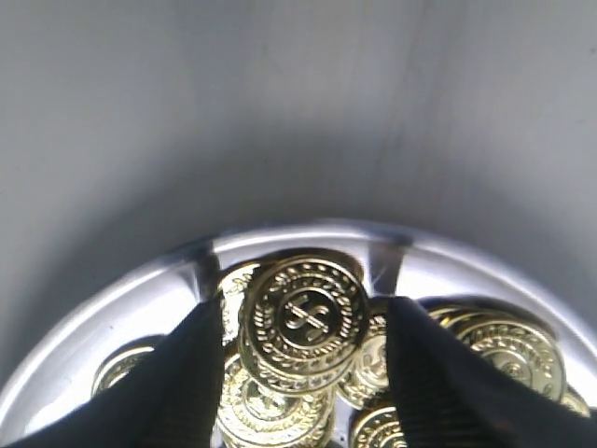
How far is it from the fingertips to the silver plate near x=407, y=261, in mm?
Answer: 35 millimetres
